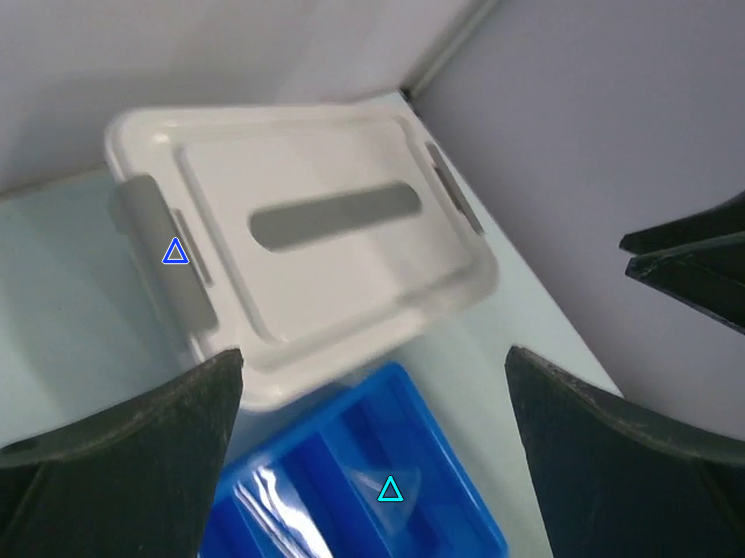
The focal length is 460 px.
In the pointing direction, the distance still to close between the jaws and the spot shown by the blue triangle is 11 cm.
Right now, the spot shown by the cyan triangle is 34 cm from the gripper tips.
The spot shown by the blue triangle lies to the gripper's left.
